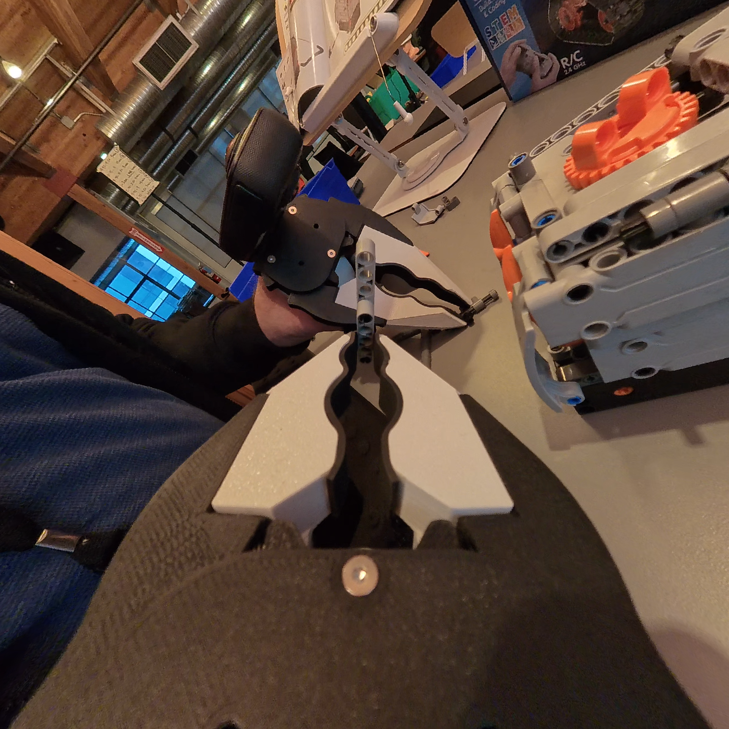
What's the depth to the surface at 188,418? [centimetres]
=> 26.1 cm
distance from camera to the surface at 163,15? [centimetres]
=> 372.4 cm
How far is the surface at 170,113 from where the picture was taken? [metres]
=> 4.341 m
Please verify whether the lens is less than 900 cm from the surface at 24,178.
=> yes
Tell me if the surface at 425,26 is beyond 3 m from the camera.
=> no
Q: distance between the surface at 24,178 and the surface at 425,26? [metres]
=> 5.098 m
